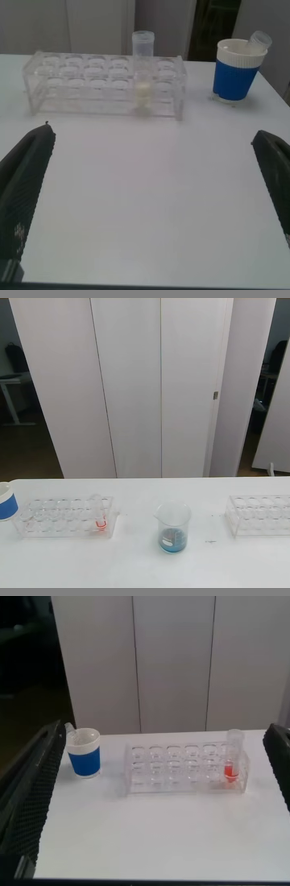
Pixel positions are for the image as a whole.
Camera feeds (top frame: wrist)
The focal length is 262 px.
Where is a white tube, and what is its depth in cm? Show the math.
Pixel: (142, 76)
Opposite edges: (143, 30), (145, 115)
Size in the image = √((145 − 143)² + (115 − 30)²) = 85 px
Physical size ≈ 12.4 cm
Distance = focal length × physical size ÷ size in the image = 262 × 12.4 ÷ 85 = 38.2 cm
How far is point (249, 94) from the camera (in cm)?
48.8
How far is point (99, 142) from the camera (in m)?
0.366
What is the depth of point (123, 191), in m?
0.300
